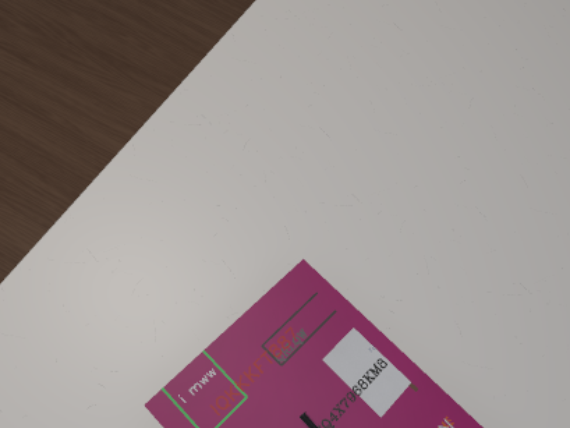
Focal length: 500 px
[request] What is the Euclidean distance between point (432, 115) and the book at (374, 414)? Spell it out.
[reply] Thirty centimetres.
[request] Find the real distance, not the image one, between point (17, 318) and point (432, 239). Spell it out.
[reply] Thirty-four centimetres.
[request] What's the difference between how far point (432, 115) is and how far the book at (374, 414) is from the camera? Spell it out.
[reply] Sixteen centimetres.
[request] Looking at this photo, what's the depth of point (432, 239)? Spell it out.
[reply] Forty-three centimetres.
